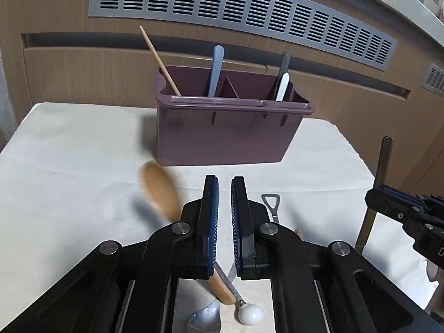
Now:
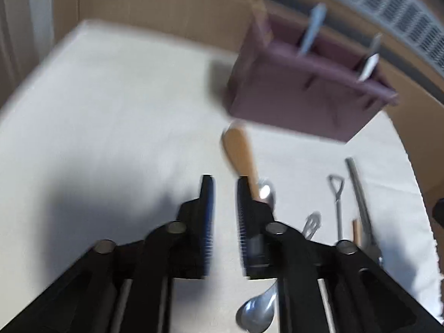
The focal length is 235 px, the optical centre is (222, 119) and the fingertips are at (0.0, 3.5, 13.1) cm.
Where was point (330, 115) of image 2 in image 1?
[248, 141]
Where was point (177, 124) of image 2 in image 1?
[114, 176]
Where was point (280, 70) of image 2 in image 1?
[182, 115]
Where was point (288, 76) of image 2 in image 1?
[194, 117]
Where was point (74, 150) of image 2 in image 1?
[36, 208]
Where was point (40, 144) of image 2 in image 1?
[12, 208]
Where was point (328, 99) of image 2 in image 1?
[237, 128]
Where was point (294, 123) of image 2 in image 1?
[217, 156]
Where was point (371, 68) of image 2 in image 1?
[285, 86]
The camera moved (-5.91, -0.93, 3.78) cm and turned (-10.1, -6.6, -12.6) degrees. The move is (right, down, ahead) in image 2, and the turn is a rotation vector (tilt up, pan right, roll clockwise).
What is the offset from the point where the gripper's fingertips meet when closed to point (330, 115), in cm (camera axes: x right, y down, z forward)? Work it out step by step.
In image 1: (248, 141)
Lens distortion: too large to triangulate
Estimated depth ≈ 24.9 cm
Right of the camera ≈ 12.4 cm
Down from the camera ≈ -0.5 cm
From the fingertips = (right, down, depth) - fingertips = (12.4, -0.5, 24.9) - (0.0, 3.5, 13.1) = (12.4, -4.0, 11.8) cm
Between the fingers? no
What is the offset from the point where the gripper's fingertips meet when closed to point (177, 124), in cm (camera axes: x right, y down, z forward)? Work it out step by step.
In image 1: (114, 176)
Lens distortion: too large to triangulate
Estimated depth ≈ 23.3 cm
Right of the camera = (x - centre x) · depth / focal length = (177 - 222) · 23.3 / 235 = -4.5 cm
Down from the camera = (y - centre y) · depth / focal length = (124 - 119) · 23.3 / 235 = 0.5 cm
From the fingertips = (right, down, depth) - fingertips = (-4.5, 0.5, 23.3) - (0.0, 3.5, 13.1) = (-4.5, -3.0, 10.2) cm
Between the fingers? no
